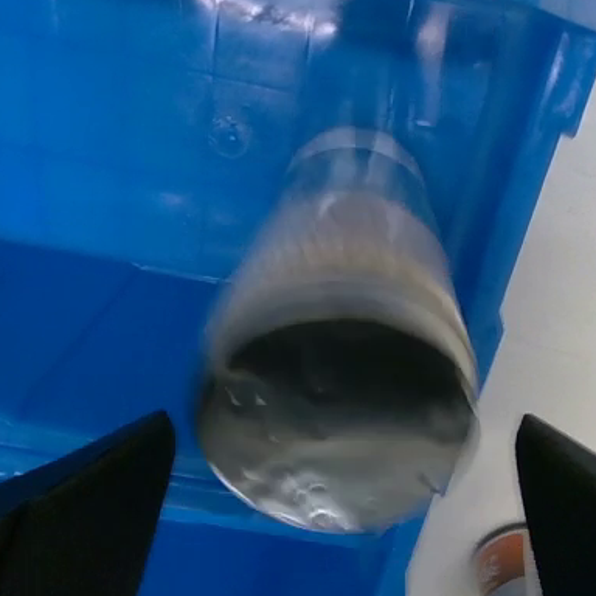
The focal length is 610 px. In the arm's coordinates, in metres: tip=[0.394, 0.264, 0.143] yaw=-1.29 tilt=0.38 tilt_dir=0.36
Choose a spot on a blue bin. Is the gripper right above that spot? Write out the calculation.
Blue bin: at (86, 138)
Spot straight below the gripper: (342, 426)
Offset right in the image ~ -0.111 m
Offset up in the image ~ 0.045 m
Image right, in the arm's axes = (cos(yaw), sin(yaw)) = (cos(-1.29), sin(-1.29)) = (0.277, -0.961)
Image up, in the arm's axes = (-sin(yaw), cos(yaw)) = (0.961, 0.277)
Move = offset right * image right + offset up * image up = -0.111 * (0.277, -0.961) + 0.045 * (0.961, 0.277) = (0.012, 0.119) m
Goal = tip + move = (0.394, 0.264) + (0.012, 0.119) = (0.406, 0.383) m
Length of the move = sqrt(0.012**2 + 0.119**2) = 0.120 m
Lined up (within 0.02 m)? 0.120 >= 0.02, so no
